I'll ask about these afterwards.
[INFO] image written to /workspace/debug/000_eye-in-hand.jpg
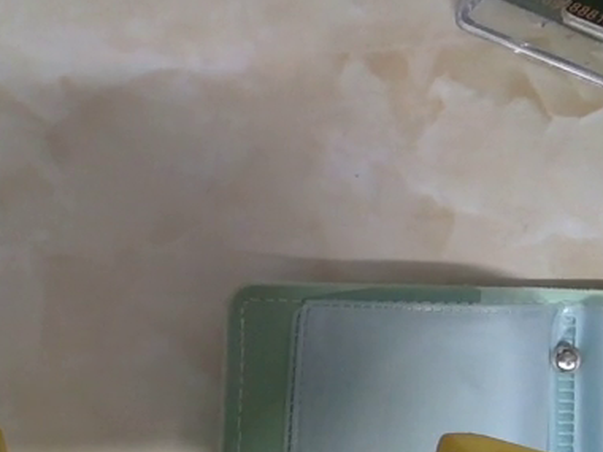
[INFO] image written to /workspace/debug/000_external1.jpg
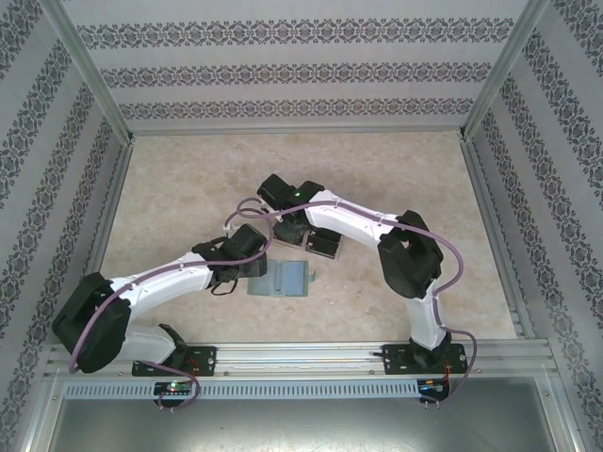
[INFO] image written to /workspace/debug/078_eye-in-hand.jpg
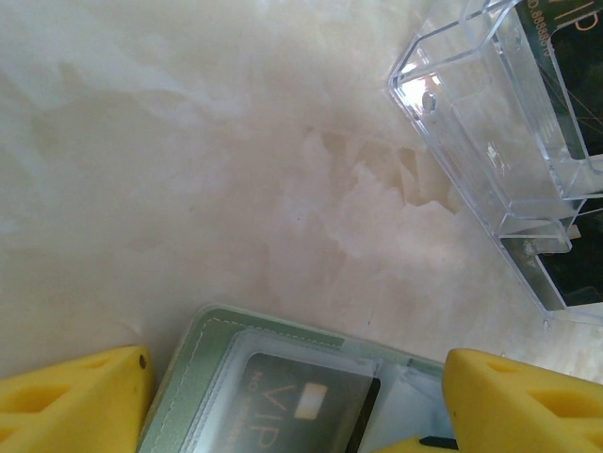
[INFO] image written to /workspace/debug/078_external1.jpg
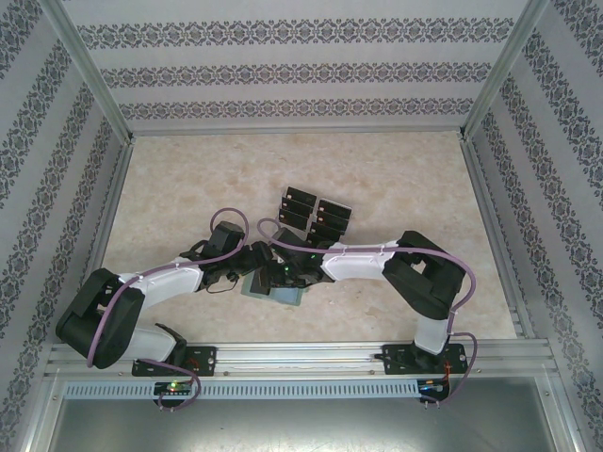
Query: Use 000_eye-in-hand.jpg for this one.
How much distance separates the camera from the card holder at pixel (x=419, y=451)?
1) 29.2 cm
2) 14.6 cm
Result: 2
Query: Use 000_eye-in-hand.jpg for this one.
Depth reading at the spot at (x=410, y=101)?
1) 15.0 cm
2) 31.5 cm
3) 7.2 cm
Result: 1
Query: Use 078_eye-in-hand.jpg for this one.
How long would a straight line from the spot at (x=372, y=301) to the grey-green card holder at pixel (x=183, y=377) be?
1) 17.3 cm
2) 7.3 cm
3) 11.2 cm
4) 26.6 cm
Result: 2
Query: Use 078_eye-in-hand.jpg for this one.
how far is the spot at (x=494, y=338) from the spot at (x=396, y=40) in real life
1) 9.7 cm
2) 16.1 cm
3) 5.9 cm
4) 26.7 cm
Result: 2
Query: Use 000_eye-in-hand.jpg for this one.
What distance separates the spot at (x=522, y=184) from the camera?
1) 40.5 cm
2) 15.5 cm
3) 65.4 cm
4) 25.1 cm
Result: 2
